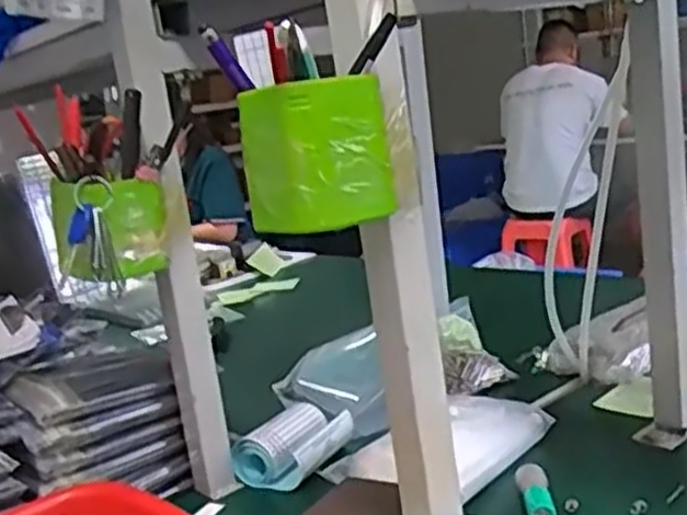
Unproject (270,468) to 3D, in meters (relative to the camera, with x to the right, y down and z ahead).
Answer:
(-0.071, 0.204, 0.818)

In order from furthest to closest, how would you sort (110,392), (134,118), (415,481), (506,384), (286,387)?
1. (286,387)
2. (506,384)
3. (110,392)
4. (134,118)
5. (415,481)

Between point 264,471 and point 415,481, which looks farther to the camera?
point 264,471

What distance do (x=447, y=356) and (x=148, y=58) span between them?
0.47 m

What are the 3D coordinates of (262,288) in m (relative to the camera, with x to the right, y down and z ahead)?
(-0.175, 0.067, 1.825)

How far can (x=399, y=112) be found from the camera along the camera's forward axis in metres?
0.52

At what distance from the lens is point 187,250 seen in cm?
77.0

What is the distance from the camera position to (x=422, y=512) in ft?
1.96

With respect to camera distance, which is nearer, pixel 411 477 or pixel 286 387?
pixel 411 477

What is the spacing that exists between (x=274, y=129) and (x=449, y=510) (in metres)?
0.29

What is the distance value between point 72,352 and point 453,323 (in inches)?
17.28

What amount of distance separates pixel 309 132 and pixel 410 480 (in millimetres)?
269

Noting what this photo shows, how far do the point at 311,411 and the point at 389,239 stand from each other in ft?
1.39

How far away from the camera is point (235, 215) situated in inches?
114.75

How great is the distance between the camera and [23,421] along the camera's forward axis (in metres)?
0.76

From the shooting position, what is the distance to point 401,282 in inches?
20.91

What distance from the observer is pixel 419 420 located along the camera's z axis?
55.6 cm

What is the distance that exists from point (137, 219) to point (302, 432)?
0.28 m

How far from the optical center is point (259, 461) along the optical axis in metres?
0.83

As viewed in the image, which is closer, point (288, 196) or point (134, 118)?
point (288, 196)

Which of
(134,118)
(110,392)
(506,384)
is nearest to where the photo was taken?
(134,118)

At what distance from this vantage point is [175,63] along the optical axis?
0.77 meters

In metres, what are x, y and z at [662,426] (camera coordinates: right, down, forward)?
(0.301, 0.160, 0.793)
